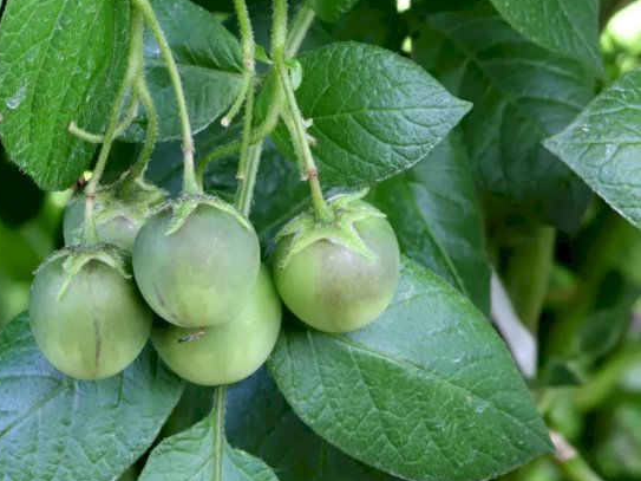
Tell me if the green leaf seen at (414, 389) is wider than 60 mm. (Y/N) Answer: N
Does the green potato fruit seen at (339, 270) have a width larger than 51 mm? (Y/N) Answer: N
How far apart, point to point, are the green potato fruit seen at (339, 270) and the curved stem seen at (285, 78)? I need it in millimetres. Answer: 34
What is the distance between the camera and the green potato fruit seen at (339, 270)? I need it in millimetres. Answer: 274
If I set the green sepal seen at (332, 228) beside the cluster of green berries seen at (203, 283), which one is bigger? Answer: cluster of green berries
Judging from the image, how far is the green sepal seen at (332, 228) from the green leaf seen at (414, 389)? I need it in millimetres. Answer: 36
